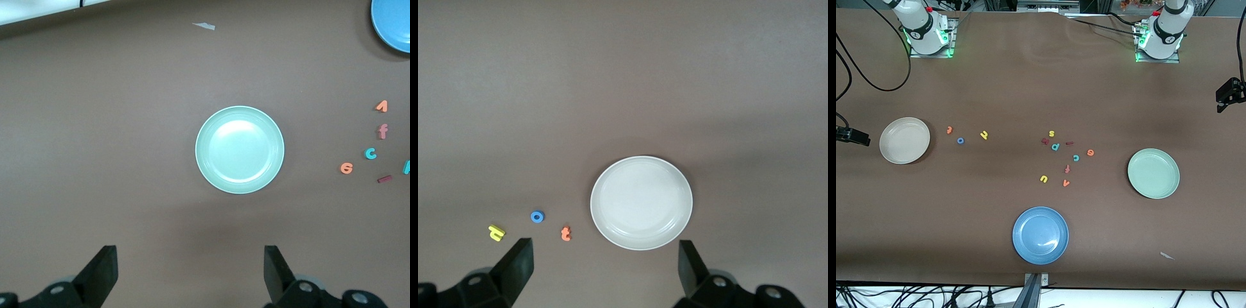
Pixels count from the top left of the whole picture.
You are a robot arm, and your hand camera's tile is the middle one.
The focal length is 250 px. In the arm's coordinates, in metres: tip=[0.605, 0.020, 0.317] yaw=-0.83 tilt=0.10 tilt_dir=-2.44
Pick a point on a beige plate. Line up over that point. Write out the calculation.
Beige plate: at (642, 202)
Spot straight below the gripper: (617, 150)
Gap right in the picture ≈ 0.047 m
Gap up in the picture ≈ -0.107 m
Picture right, in the arm's axes = (cos(yaw), sin(yaw)) = (cos(-0.83), sin(-0.83)) = (0.675, -0.738)
Picture up, in the arm's axes = (-sin(yaw), cos(yaw)) = (0.738, 0.675)
Move = gap right × picture right + gap up × picture up = 0.047 × (0.675, -0.738) + (-0.107) × (0.738, 0.675) = (-0.047, -0.107) m
Target = tip + move = (0.605, 0.020) + (-0.047, -0.107) = (0.558, -0.087) m
Distance to move = √((-0.047)² + (-0.107)²) = 0.117 m
Already lined up (within 0.02 m)? 0.117 ≥ 0.02, so no
